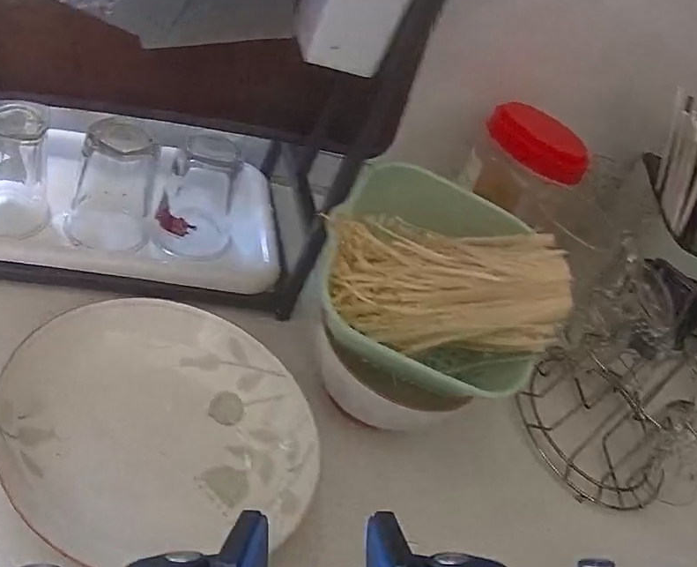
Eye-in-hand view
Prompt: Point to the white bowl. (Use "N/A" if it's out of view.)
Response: x=374, y=394

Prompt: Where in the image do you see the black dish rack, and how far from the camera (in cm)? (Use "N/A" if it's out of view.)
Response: x=92, y=112, 41.8 cm

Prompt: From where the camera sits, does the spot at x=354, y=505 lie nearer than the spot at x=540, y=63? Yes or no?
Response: yes

